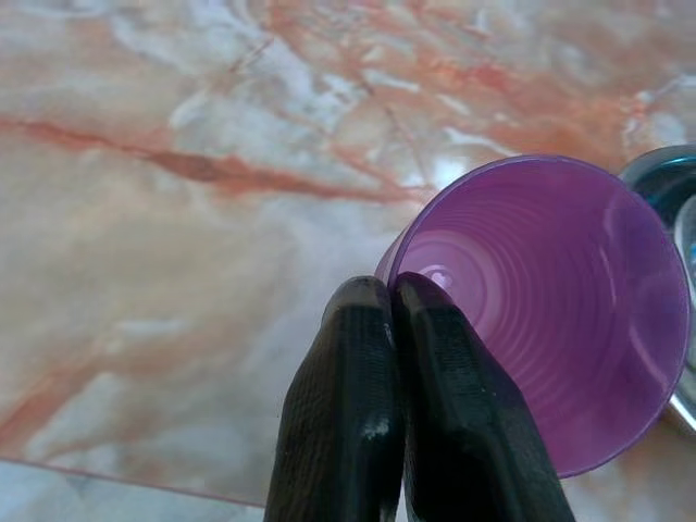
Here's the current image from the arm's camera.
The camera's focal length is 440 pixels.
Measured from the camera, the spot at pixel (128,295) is 174 millimetres away.
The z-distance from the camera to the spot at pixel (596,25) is 333 millimetres.
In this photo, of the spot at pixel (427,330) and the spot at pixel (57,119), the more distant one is the spot at pixel (57,119).
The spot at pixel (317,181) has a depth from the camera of 216 millimetres.
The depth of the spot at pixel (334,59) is 259 millimetres.
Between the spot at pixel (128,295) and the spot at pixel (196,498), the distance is 80 millimetres.
